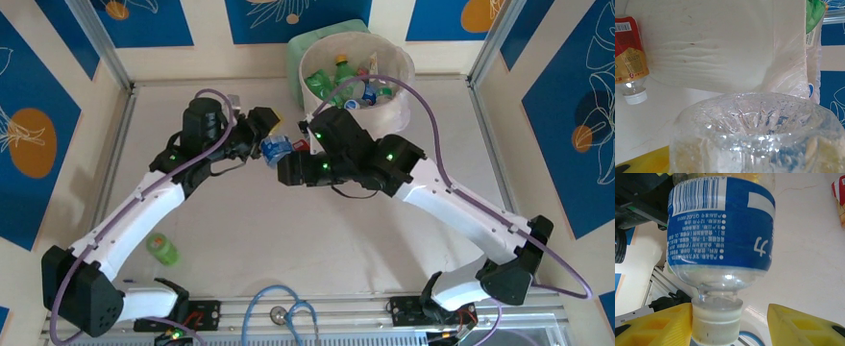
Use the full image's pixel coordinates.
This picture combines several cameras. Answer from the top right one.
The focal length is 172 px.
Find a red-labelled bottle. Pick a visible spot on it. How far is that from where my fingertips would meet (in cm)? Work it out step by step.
Where the fingertips would meet: pixel (756, 145), depth ≈ 9.4 cm
Red-labelled bottle: pixel (629, 60), depth ≈ 24.3 cm
Ahead = object depth − fingertip depth = 24.3 − 9.4 = 14.9 cm
Right of the fingertips ≈ -17.9 cm
Down from the fingertips ≈ -6.5 cm
Total distance = √(ahead² + right² + down²) = √(14.9² + (-17.9)² + (-6.5)²) = 24.2 cm
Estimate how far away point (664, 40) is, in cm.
24.9
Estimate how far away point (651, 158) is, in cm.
6.8
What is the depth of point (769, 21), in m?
0.172
